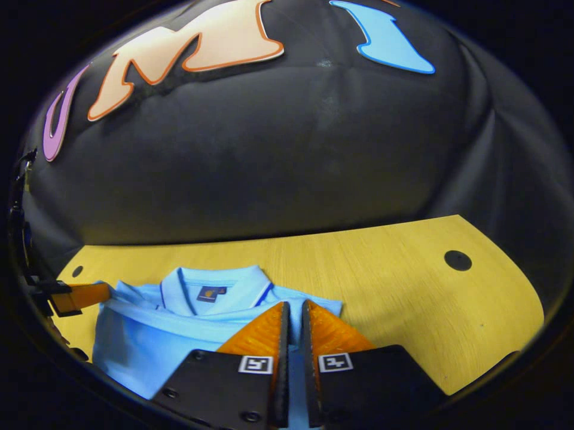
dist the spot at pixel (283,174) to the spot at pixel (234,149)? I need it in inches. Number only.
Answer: 3.3
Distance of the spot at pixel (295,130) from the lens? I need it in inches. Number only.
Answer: 9.8
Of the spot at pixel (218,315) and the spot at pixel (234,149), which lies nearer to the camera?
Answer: spot at pixel (218,315)
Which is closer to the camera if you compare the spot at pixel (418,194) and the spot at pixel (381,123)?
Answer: spot at pixel (381,123)
